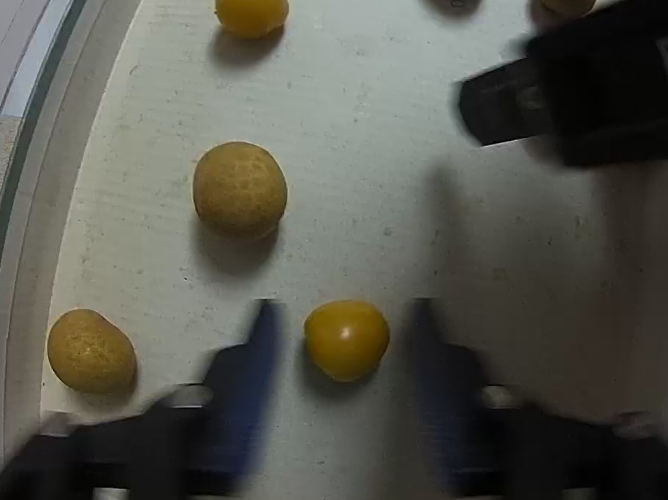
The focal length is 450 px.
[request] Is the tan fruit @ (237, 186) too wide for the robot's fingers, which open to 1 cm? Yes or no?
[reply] Yes
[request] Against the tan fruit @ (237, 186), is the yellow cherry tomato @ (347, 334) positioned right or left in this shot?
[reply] Right
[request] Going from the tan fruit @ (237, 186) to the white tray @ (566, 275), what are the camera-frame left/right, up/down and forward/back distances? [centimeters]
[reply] Right: 9.9 cm, down: 2.8 cm, forward: 2.1 cm
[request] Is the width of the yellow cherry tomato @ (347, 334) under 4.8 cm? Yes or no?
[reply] Yes
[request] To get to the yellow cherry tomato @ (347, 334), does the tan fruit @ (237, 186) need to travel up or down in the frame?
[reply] Down
